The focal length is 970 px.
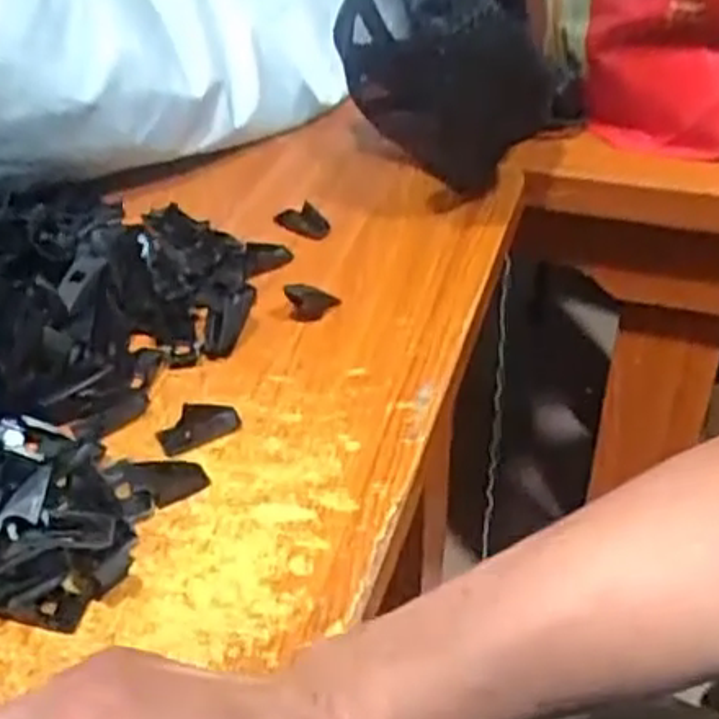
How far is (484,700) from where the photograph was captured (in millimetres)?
317

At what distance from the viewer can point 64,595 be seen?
0.412m

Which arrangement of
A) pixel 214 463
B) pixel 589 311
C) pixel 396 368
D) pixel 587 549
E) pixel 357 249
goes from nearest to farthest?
pixel 587 549
pixel 214 463
pixel 396 368
pixel 357 249
pixel 589 311

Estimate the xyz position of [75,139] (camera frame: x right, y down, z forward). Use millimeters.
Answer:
(-184, -142, 612)

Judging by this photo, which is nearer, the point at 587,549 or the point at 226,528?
the point at 587,549

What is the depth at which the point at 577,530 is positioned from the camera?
1.158 feet

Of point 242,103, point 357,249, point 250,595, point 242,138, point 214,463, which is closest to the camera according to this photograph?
point 250,595

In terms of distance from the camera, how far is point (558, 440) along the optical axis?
1.339 metres

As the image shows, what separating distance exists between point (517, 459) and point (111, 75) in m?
0.866

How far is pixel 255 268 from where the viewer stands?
1.970ft

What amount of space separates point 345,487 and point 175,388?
11.6 cm

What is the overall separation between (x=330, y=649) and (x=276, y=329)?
0.257m

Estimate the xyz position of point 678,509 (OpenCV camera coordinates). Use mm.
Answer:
(112, 52, 350)

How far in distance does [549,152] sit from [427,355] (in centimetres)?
25.0

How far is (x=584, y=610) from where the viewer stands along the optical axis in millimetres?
332

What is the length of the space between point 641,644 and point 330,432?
0.200 meters

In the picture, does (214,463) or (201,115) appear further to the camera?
(201,115)

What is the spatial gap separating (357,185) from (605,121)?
0.650 feet

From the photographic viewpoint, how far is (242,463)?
0.476m

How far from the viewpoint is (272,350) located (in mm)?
546

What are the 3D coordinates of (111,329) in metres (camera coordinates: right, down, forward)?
(-0.133, -0.016, 0.514)

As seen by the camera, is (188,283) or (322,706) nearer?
(322,706)

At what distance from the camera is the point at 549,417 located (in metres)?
1.395
